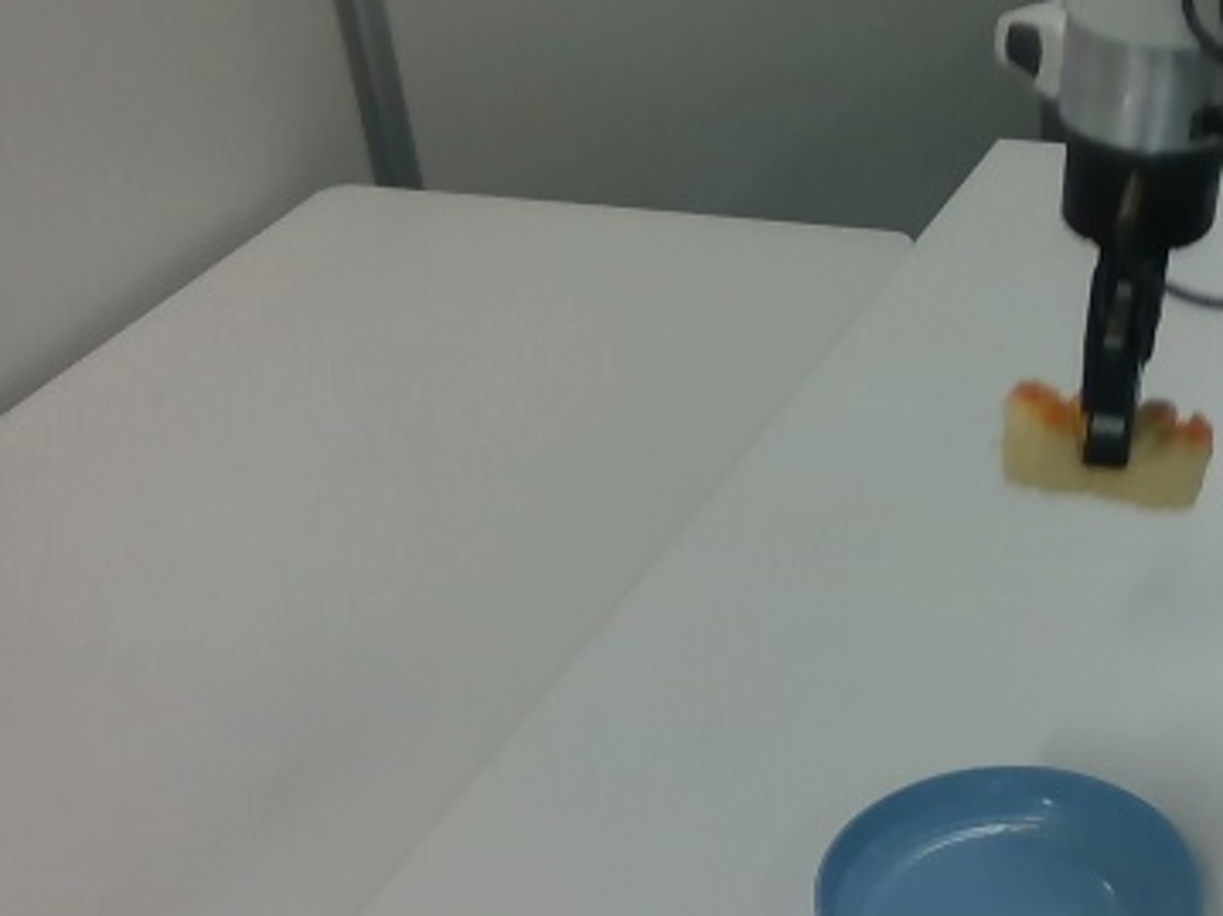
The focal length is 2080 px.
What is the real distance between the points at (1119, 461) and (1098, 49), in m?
0.224
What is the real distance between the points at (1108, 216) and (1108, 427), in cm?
12.0
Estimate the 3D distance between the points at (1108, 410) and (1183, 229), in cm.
9.6
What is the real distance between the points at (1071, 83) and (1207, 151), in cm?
7.4
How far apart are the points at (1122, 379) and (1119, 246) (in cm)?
6.3
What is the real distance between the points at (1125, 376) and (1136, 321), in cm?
3.0
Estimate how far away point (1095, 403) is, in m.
1.020
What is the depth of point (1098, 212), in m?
0.970
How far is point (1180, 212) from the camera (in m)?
0.965
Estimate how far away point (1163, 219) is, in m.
0.965
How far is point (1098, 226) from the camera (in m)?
0.974
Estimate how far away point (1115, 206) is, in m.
0.963
